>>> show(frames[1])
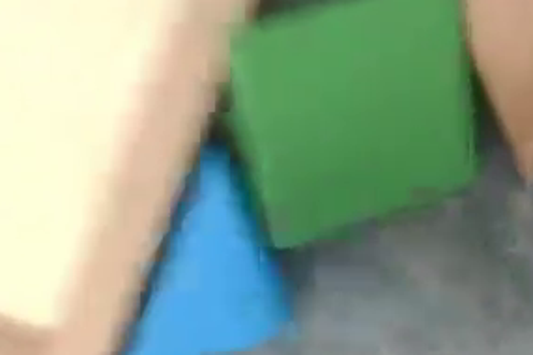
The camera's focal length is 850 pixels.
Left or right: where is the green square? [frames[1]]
Right.
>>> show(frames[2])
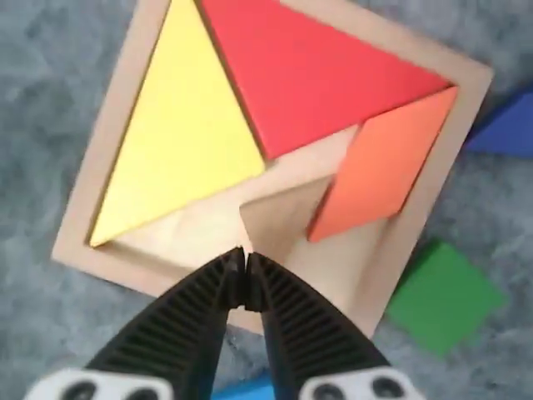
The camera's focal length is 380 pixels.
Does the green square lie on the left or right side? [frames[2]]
Right.
